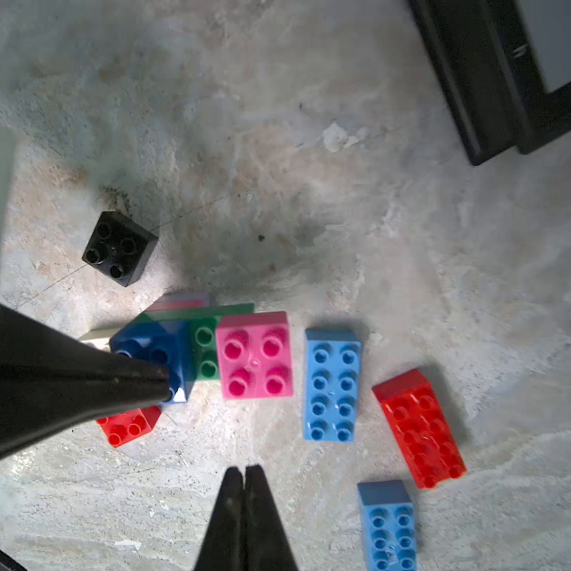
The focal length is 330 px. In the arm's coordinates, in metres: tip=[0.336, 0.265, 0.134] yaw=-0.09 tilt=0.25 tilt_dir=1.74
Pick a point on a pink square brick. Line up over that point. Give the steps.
Pink square brick: pixel (252, 337)
Spot straight below the gripper: (246, 391)
Gap right in the picture ≈ 0.002 m
Gap up in the picture ≈ 0.023 m
Picture right, in the arm's axes = (cos(yaw), sin(yaw)) = (cos(-0.09), sin(-0.09)) = (0.996, -0.090)
Picture up, in the arm's axes = (-sin(yaw), cos(yaw)) = (0.090, 0.996)
Move = gap right × picture right + gap up × picture up = 0.002 × (0.996, -0.090) + 0.023 × (0.090, 0.996) = (0.004, 0.023) m
Target = tip + move = (0.336, 0.265) + (0.004, 0.023) = (0.340, 0.288) m
Length of the move = √(0.004² + 0.023²) = 0.023 m
Lined up before the move (within 0.02 m)? 0.023 ≥ 0.02, so no
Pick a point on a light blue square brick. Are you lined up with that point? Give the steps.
Light blue square brick: pixel (335, 349)
Spot straight below the gripper: (246, 391)
Gap right in the picture ≈ 0.050 m
Gap up in the picture ≈ -0.004 m
Picture right, in the arm's axes = (cos(yaw), sin(yaw)) = (cos(-0.09), sin(-0.09)) = (0.996, -0.090)
Picture up, in the arm's axes = (-sin(yaw), cos(yaw)) = (0.090, 0.996)
Move = gap right × picture right + gap up × picture up = 0.050 × (0.996, -0.090) + (-0.004) × (0.090, 0.996) = (0.049, -0.008) m
Target = tip + move = (0.336, 0.265) + (0.049, -0.008) = (0.385, 0.257) m
Length of the move = √(0.049² + (-0.008)²) = 0.050 m
Lined up (within 0.02 m)? 0.050 ≥ 0.02, so no
